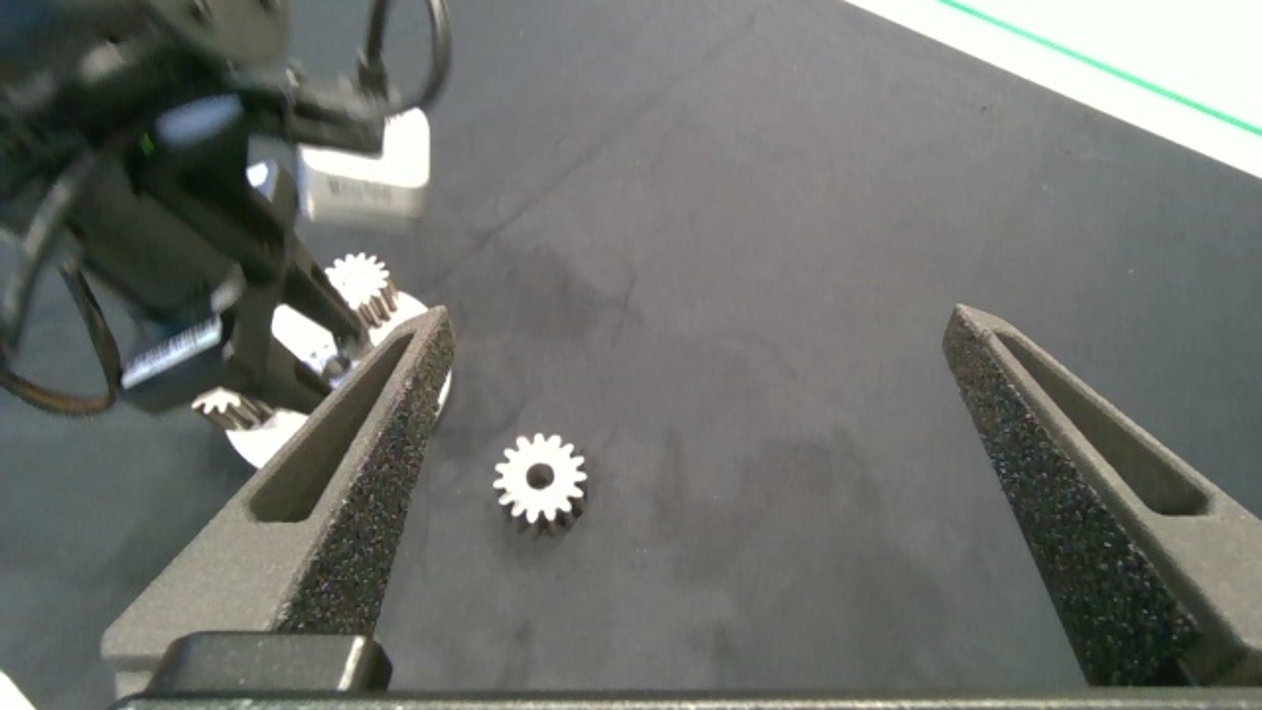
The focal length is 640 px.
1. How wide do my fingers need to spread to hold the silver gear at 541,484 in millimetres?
48
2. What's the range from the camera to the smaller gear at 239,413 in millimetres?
368
